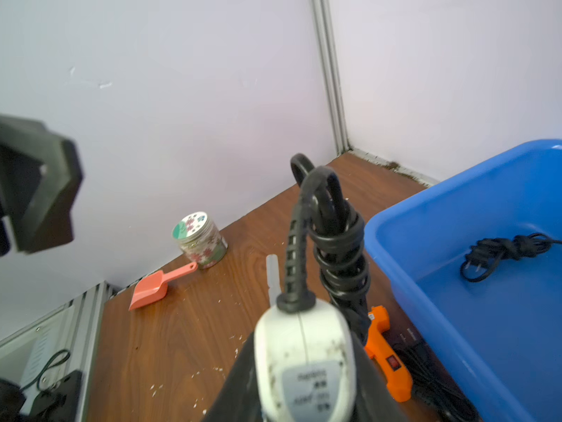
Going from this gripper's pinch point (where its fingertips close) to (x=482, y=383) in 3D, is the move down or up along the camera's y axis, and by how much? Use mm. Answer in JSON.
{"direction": "down", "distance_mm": 65}

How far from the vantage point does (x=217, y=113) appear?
1.805ft

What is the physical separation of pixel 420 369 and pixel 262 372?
292mm

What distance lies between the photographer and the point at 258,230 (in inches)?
23.08

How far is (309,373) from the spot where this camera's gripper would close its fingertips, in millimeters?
33

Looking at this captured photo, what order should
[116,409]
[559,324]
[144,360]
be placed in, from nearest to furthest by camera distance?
1. [559,324]
2. [116,409]
3. [144,360]

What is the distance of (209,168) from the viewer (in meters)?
0.592

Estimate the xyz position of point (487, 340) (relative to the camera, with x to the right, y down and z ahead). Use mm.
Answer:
(242, 142, 263)

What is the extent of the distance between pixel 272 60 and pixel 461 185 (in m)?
0.467

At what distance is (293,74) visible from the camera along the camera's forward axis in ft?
1.942

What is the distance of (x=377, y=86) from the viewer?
51.8 cm

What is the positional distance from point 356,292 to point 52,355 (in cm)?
64.0

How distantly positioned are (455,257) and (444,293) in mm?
62

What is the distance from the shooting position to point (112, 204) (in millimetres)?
531

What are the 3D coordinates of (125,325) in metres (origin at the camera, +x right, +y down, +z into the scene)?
(-0.317, 0.218, 0.501)

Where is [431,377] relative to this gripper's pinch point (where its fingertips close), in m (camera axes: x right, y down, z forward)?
(0.159, 0.123, 0.162)

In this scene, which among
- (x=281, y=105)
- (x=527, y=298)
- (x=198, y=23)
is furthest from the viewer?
(x=281, y=105)

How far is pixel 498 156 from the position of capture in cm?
30.9

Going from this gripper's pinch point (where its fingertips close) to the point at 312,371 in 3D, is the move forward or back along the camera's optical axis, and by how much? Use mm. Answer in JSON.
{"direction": "back", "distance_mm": 31}

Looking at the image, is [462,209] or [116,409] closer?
[462,209]

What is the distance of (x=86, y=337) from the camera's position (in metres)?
0.492

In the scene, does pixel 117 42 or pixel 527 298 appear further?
pixel 117 42

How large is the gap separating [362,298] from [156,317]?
1.578ft

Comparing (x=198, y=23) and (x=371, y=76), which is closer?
(x=198, y=23)

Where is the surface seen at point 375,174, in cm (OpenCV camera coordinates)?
(24.6, -8.7, 59.7)

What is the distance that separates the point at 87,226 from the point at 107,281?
147 millimetres

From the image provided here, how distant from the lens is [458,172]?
431 mm
